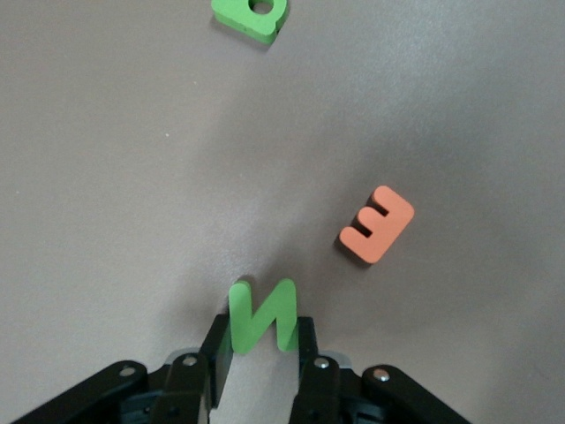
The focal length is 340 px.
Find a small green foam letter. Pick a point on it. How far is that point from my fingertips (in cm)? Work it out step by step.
Where the fingertips would meet: pixel (263, 345), depth: about 16.4 cm
Small green foam letter: pixel (277, 308), depth: about 15.7 cm
Ahead = object depth - fingertip depth = 15.7 - 16.4 = -0.7 cm
Right of the fingertips: about 0.7 cm
Down from the fingertips: about -2.0 cm
Distance = sqrt(ahead^2 + right^2 + down^2) = sqrt((-0.7)^2 + 0.7^2 + (-2.0)^2) = 2.2 cm
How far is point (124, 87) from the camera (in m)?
0.17
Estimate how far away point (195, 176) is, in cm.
16.4
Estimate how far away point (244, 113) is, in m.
0.16
